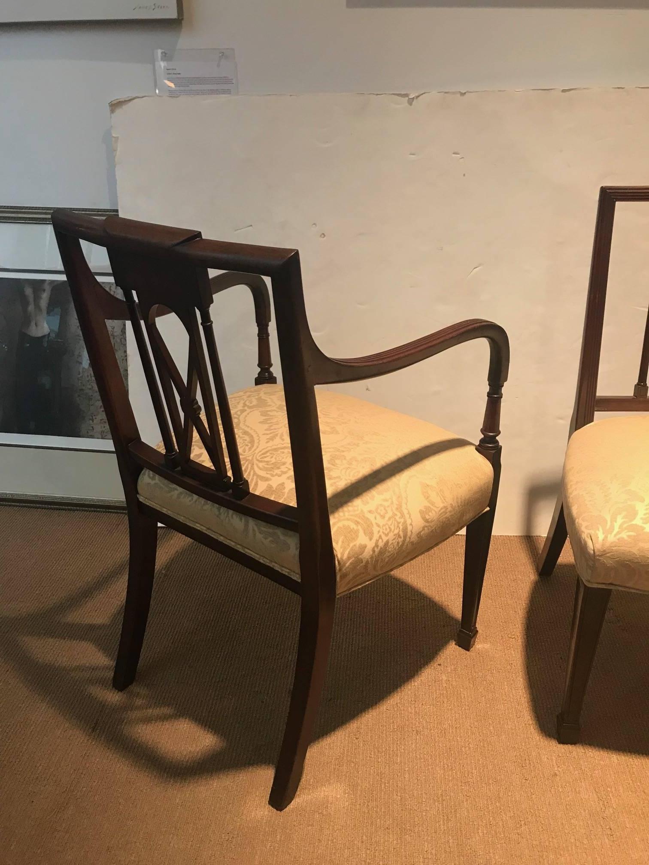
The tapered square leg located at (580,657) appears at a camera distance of 5.3 feet.
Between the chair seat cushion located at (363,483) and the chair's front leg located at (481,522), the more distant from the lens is the chair's front leg.
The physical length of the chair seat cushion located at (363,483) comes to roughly 2.0 feet.
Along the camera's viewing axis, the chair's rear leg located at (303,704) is 5.0 feet out.
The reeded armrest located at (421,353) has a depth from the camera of 4.9 feet.
